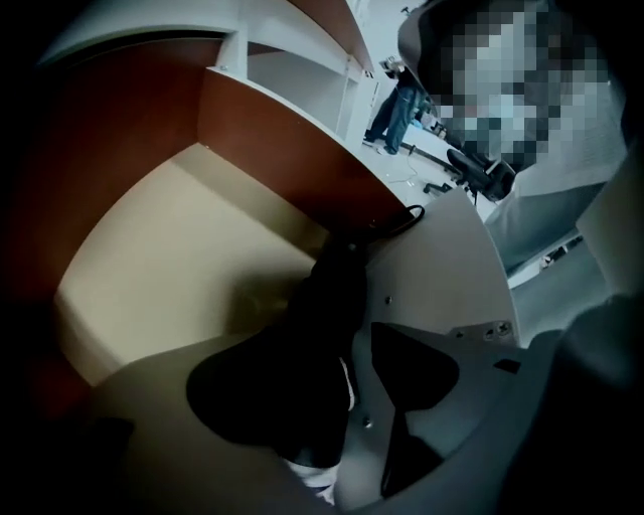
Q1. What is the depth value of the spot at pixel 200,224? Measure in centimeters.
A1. 12.1

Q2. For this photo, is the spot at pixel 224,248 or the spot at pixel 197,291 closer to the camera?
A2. spot at pixel 197,291

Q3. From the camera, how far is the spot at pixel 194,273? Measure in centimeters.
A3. 10.8

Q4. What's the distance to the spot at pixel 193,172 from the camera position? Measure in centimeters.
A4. 12.6

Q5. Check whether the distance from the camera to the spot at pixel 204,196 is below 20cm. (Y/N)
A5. Y

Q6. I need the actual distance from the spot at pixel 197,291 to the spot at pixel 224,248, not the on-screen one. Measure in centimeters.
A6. 4.6

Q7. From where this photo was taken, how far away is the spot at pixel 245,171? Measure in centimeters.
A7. 16.7

